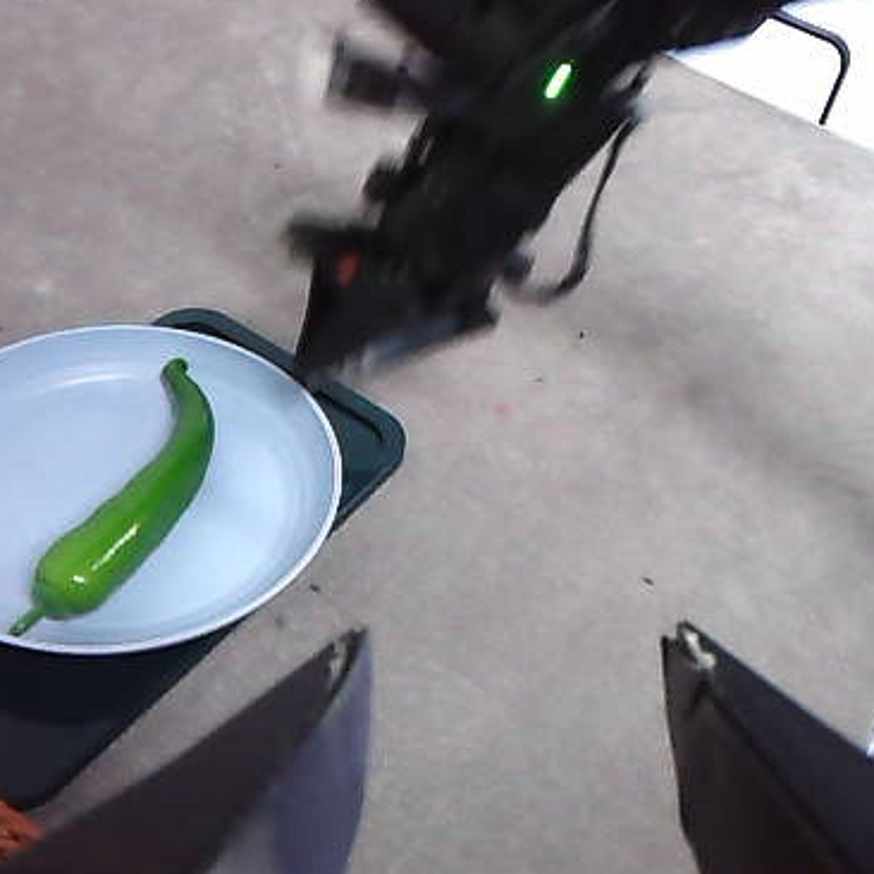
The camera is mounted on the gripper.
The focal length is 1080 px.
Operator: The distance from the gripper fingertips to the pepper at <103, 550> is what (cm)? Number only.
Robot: 39.1
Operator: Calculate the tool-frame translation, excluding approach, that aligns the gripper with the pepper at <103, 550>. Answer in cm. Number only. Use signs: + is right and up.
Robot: (-18.3, -14.0)
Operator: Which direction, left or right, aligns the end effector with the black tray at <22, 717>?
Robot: left
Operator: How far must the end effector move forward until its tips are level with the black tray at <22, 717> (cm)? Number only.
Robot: 25.7
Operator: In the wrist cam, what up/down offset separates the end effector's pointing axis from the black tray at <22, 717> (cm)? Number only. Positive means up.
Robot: -18.6
